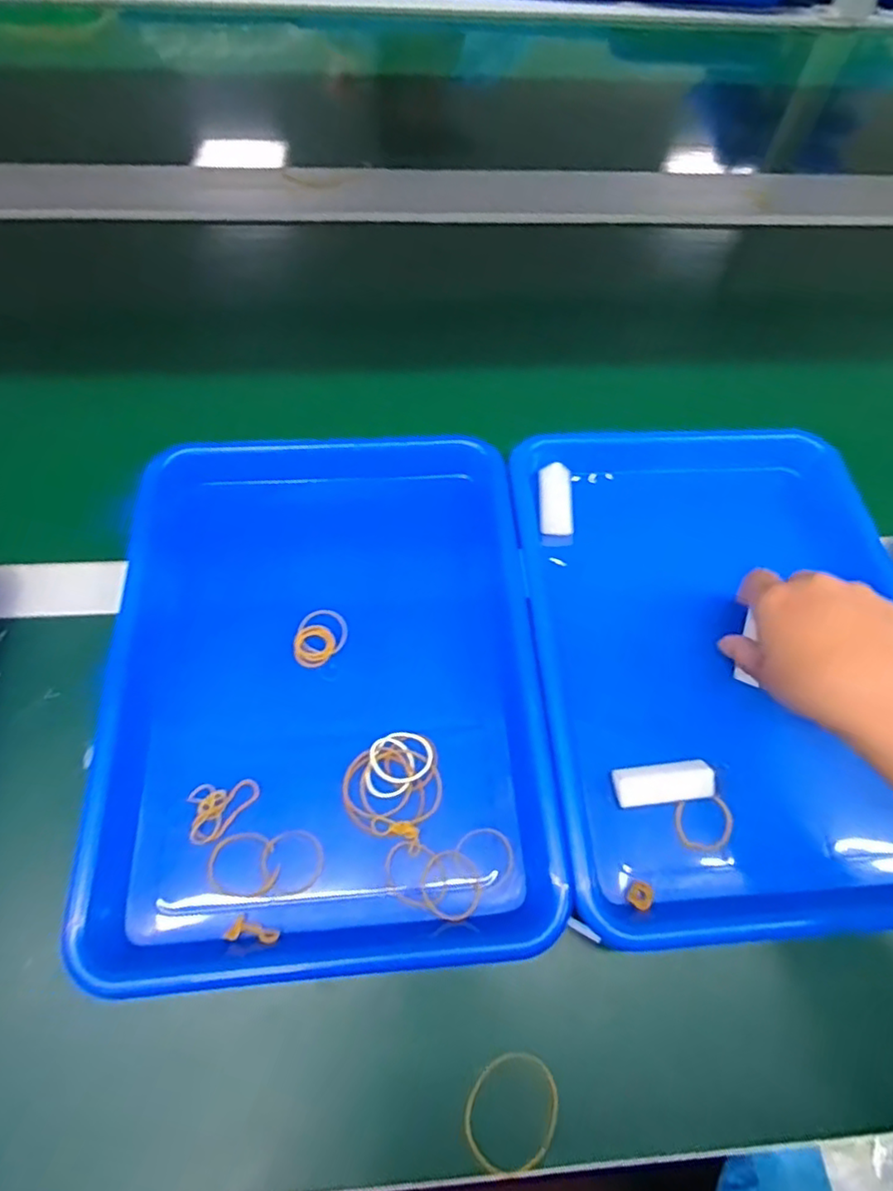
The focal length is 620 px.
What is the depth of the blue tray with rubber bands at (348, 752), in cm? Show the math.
Edges: (317, 442), (317, 978)
Actual span ~ 32.8 cm
Span in pixels = 978 - 442 = 536 px
Depth = focal length * actual span / span in pixels = 620 * 32.8 / 536 = 37.9 cm
